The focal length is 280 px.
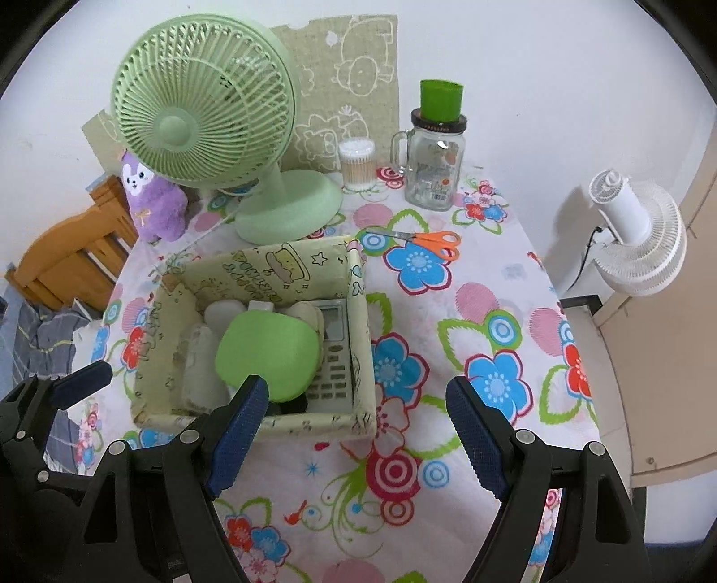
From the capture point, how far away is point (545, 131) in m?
0.37

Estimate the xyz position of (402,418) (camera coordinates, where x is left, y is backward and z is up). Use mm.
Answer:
(-42, -239, -103)

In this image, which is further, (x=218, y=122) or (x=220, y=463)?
(x=218, y=122)

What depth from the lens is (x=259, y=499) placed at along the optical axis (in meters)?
0.20

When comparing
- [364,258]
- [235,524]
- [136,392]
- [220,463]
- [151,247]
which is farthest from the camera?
[151,247]

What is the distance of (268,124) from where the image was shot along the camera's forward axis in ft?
0.65

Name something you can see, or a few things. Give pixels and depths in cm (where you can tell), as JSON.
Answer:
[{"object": "remote control", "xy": [334, 354], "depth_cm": 24.8}, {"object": "cotton swab tub", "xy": [356, 164], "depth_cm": 37.1}, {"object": "white fan", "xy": [637, 233]}, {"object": "pale yellow cartoon-print box", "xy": [364, 341], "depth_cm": 17.9}, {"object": "green rounded case", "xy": [269, 354], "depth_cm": 21.3}, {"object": "green desk fan", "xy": [202, 103], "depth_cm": 15.3}]

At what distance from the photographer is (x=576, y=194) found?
49.1 centimetres

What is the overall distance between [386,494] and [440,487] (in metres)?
0.05

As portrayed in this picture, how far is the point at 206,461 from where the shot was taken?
63 mm

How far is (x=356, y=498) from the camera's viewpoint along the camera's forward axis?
203mm

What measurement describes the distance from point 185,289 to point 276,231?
0.532 ft

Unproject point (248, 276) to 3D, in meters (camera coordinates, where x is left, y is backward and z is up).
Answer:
(0.104, -0.249, 0.030)

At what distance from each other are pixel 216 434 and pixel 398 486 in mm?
195

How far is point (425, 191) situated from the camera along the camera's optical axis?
0.35 m

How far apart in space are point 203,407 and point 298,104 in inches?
11.22

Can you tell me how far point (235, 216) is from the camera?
0.41 meters

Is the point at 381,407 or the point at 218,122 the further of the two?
the point at 381,407
